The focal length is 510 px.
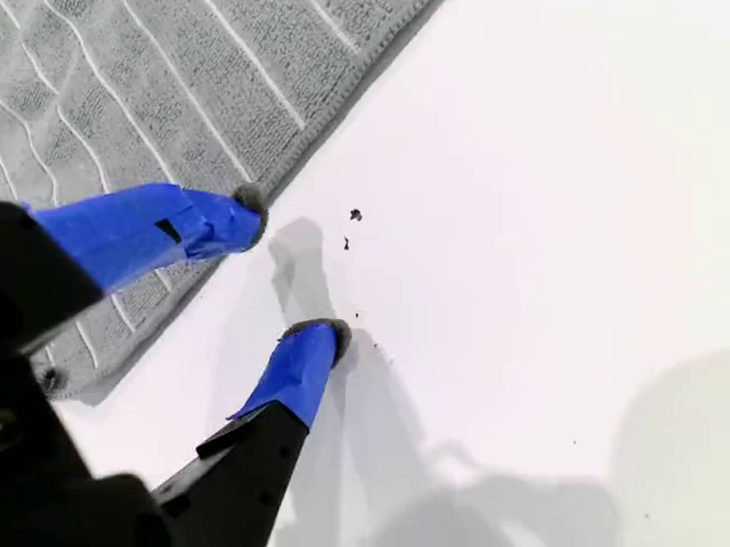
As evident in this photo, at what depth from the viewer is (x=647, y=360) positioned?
118 mm

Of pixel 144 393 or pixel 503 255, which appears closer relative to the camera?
pixel 503 255

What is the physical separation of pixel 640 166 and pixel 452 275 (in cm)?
5.2

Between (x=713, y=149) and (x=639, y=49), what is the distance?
0.093 feet

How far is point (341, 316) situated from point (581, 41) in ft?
0.32

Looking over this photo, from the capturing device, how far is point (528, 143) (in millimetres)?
131

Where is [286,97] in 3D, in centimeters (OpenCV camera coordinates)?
(-2.7, -5.8, 17.2)

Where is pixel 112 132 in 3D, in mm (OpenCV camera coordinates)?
(-109, -59, 220)

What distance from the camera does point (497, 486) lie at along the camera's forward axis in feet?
0.44

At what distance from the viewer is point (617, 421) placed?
4.75 inches

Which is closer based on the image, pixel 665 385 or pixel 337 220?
pixel 665 385

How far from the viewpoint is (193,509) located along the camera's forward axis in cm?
7.4

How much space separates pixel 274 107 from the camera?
175 millimetres

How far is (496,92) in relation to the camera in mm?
134

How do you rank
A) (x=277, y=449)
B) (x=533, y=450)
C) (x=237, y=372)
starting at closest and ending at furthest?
1. (x=277, y=449)
2. (x=533, y=450)
3. (x=237, y=372)

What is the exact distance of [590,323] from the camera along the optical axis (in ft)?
0.41

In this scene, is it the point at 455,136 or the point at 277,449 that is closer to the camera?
the point at 277,449

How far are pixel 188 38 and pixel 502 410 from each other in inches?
6.87

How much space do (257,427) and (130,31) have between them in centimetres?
19.5

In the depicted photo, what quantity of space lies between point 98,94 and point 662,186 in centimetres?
22.0

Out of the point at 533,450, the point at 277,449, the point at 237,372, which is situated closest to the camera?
the point at 277,449

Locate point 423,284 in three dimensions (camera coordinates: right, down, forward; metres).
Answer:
(0.015, 0.003, 0.146)

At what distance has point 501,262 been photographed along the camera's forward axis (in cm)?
13.4
